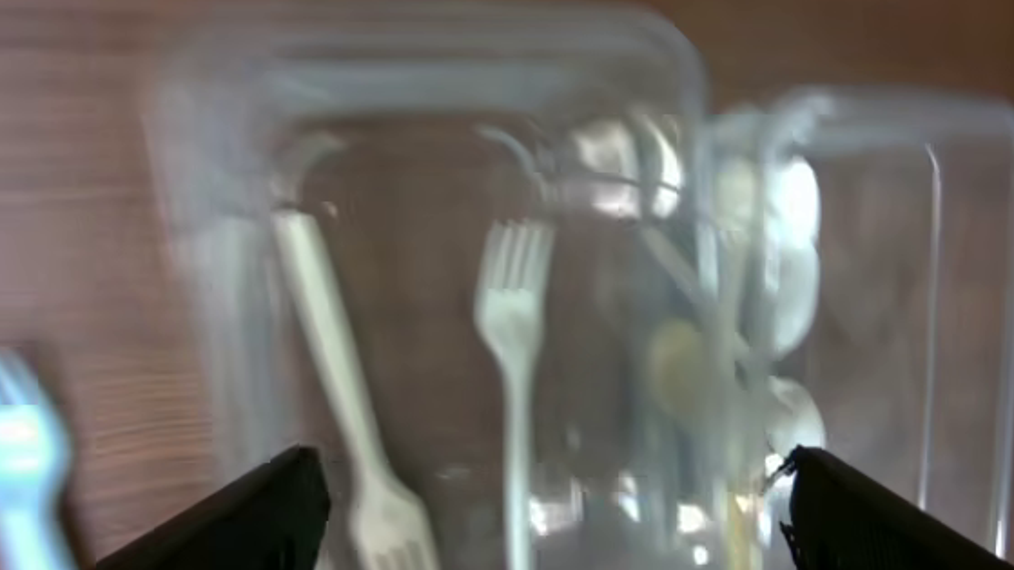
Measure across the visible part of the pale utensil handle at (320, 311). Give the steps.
True size ≈ 11.0 cm
Edges: (290, 210), (372, 478)
Size in the image = √((372 − 290)² + (478 − 210)²) = 280 px
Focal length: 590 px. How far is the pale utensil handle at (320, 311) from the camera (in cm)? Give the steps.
Depth = focal length × true size / size in the image = 590 × 11.0 / 280 = 23.2 cm
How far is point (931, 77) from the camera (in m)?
0.34
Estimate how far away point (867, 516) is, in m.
0.07
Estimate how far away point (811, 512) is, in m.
0.09
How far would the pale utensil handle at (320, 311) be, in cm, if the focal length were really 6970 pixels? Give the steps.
Depth = focal length × true size / size in the image = 6970 × 11.0 / 280 = 273.8 cm
